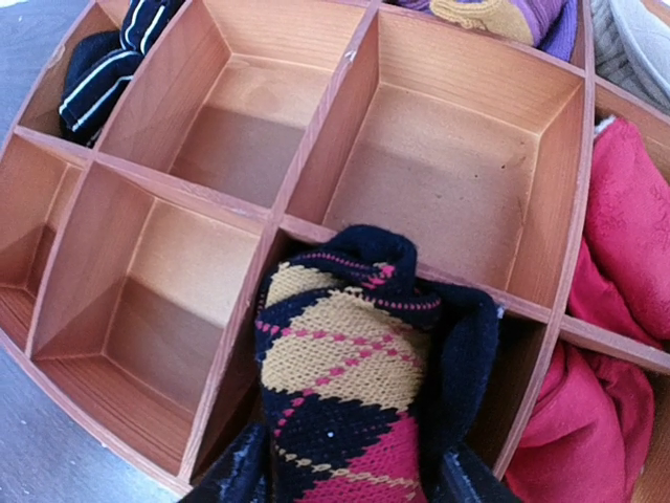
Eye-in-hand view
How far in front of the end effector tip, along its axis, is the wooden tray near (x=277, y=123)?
10.1 centimeters.
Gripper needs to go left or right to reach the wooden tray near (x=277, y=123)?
Left.
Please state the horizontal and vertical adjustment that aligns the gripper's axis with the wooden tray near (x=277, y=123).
3.0 centimeters to the left; 7.9 centimeters up.
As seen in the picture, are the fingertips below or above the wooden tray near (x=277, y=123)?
Below.
